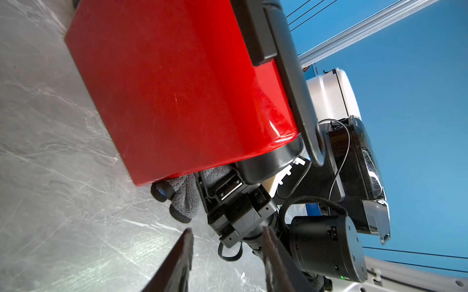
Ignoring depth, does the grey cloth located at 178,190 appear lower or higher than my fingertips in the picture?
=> higher
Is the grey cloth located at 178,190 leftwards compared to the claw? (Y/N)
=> Y
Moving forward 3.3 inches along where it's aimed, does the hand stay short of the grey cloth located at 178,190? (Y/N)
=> N
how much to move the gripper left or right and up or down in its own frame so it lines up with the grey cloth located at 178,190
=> left 2.0 inches, down 1.0 inches
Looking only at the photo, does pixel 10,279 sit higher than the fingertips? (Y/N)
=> N
